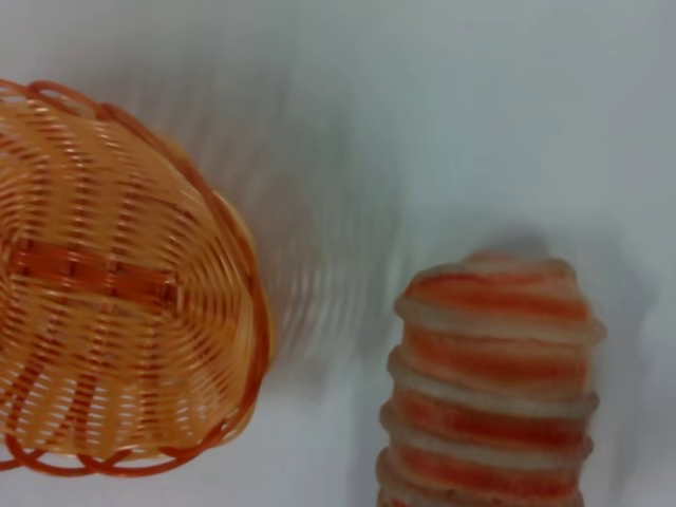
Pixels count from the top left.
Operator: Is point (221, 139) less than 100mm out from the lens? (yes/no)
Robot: No.
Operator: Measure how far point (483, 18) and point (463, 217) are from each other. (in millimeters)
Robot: 66mm.
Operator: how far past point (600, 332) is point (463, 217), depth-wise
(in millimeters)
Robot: 32mm.
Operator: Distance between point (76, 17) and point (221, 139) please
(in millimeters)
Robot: 83mm.
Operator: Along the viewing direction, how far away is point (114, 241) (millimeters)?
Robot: 249mm.
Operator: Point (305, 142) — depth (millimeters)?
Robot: 235mm.
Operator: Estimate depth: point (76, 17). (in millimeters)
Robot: 263mm.
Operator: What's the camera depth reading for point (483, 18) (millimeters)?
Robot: 213mm.
